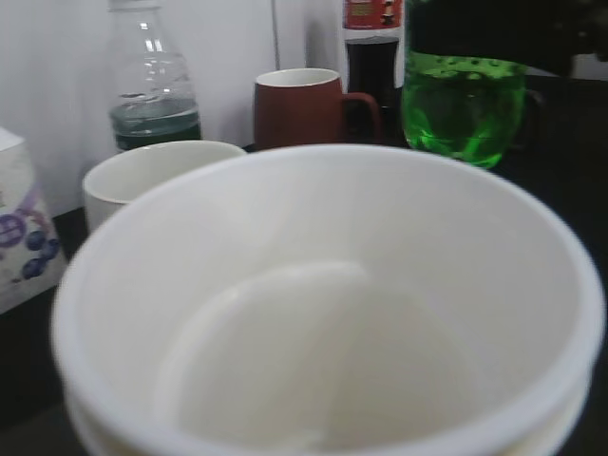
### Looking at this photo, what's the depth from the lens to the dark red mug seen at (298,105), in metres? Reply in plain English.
Along the camera's viewing axis, the dark red mug seen at (298,105) is 0.389 m out.

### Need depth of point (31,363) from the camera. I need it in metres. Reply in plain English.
The camera is separated from point (31,363) by 0.226 m.

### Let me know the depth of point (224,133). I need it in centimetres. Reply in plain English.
The distance between the lens and point (224,133) is 49.2 cm.

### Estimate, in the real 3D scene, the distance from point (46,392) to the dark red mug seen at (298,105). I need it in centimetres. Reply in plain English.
In the real scene, point (46,392) and the dark red mug seen at (298,105) are separated by 27.0 cm, point to point.

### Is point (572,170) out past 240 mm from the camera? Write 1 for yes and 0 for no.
1

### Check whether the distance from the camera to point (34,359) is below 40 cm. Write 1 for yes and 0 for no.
1

